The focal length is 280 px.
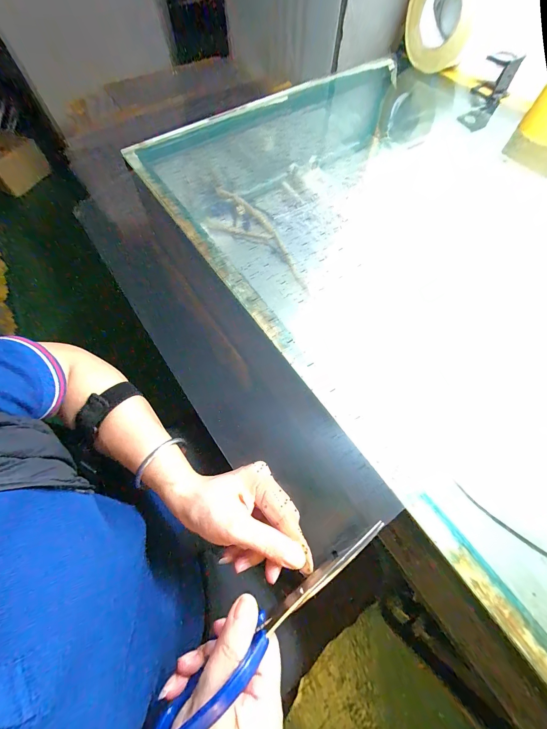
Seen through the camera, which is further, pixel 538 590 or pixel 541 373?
pixel 541 373

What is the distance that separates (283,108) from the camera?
0.524m

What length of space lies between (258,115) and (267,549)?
65.1 cm

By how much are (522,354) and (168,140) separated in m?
0.643

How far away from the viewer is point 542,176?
1.748ft

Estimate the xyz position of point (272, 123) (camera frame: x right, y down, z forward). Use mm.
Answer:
(-4, -456, 534)

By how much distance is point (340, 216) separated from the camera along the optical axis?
0.381 m

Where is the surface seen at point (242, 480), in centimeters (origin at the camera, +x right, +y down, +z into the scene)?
(-2.8, 10.0, 24.5)

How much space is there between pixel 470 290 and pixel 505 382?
15.0 centimetres

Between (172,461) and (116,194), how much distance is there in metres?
0.413

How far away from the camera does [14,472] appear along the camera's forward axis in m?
0.176

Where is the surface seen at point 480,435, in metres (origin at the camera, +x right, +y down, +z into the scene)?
(0.315, 0.108, 0.449)

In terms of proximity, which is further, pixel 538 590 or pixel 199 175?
pixel 199 175

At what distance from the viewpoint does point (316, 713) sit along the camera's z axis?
74.3 cm

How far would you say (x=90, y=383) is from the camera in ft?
0.962

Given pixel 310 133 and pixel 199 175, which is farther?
pixel 310 133

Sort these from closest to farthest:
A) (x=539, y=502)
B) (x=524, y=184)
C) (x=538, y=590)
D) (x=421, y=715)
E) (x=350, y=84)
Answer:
(x=538, y=590) → (x=539, y=502) → (x=524, y=184) → (x=350, y=84) → (x=421, y=715)

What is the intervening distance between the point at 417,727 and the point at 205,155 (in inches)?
55.42

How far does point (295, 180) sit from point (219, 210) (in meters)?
0.194

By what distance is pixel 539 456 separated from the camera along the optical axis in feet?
1.388

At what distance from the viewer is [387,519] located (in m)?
0.221

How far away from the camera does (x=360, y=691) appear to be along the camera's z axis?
768 millimetres

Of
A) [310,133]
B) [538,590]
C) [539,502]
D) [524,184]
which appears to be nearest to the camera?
[538,590]
